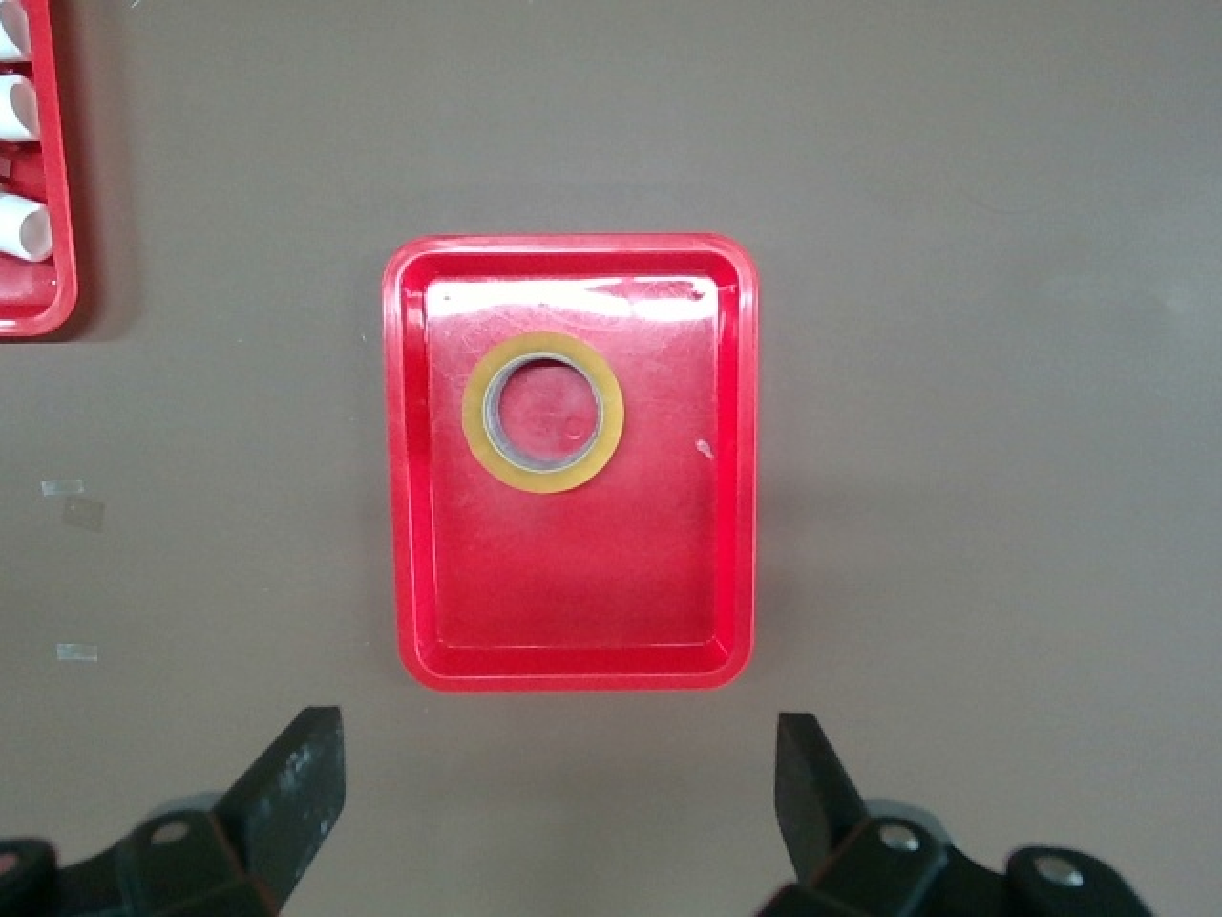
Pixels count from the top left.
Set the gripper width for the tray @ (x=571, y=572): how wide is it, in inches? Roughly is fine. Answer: 10 inches.
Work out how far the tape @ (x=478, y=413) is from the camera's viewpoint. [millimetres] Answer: 510 millimetres.
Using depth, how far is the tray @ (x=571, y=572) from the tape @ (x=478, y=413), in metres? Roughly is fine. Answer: 0.15 metres.
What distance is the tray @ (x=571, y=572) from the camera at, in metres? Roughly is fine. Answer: 0.57 metres.
